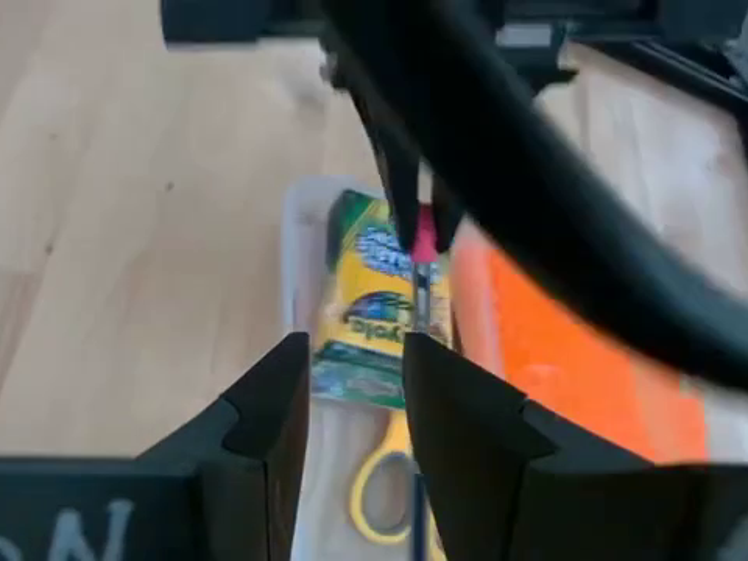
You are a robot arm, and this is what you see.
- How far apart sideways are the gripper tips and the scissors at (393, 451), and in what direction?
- 1.5 inches to the right, approximately.
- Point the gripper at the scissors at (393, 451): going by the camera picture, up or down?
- Shift down, then it points at the scissors at (393, 451).
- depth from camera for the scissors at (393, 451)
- It's about 11.0 inches away.
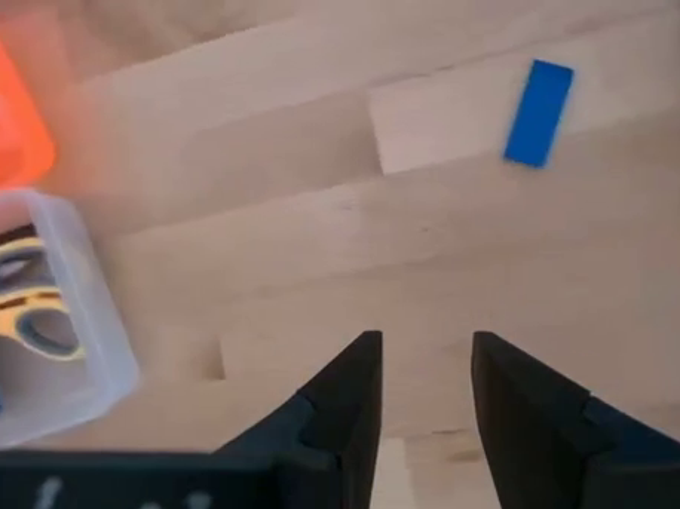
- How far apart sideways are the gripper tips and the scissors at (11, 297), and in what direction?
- 9.3 inches to the left, approximately.
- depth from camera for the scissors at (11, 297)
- It's about 11.3 inches away.
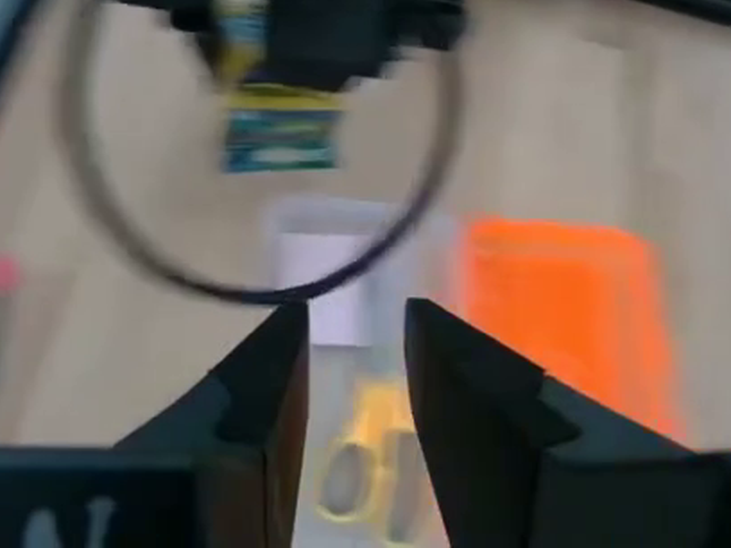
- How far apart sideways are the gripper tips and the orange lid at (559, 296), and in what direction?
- 7.1 inches to the right, approximately.
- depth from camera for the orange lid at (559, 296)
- It's about 16.6 inches away.
